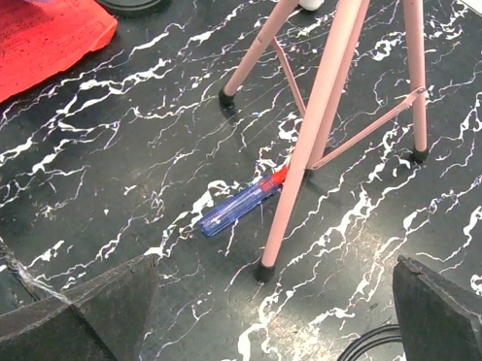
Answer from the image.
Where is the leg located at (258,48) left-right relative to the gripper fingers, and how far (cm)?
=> left by 2.3 cm
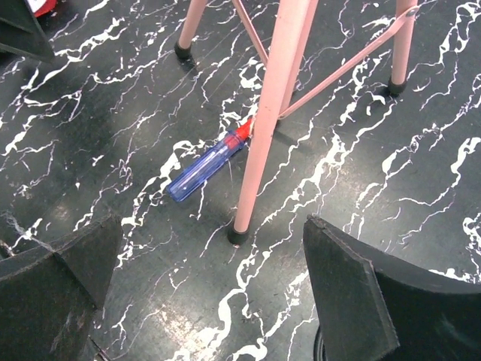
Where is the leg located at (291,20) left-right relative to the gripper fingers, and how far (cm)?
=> right by 3.9 cm
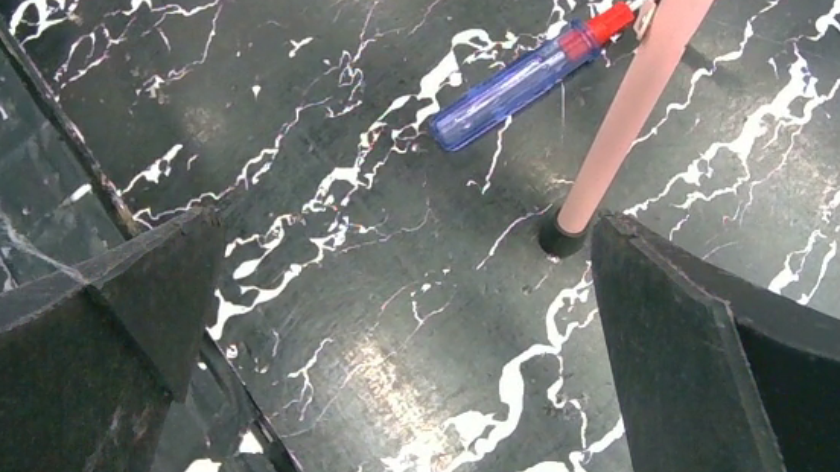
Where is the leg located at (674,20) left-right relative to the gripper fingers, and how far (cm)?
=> right by 7.8 cm
